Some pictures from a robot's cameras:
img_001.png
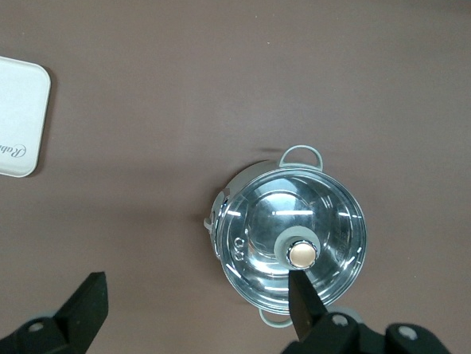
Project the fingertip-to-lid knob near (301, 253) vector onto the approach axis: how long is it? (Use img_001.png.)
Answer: It's 10.2 inches.
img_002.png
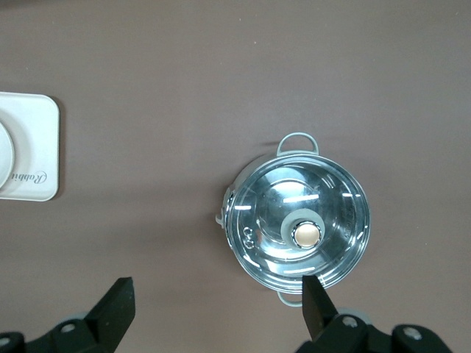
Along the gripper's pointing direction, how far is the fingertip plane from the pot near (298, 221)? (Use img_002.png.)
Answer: About 10.5 inches, forward only.
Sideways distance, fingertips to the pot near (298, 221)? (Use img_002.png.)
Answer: About 4.2 inches to the right.
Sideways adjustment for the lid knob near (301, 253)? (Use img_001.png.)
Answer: Something like 5.2 inches to the right.
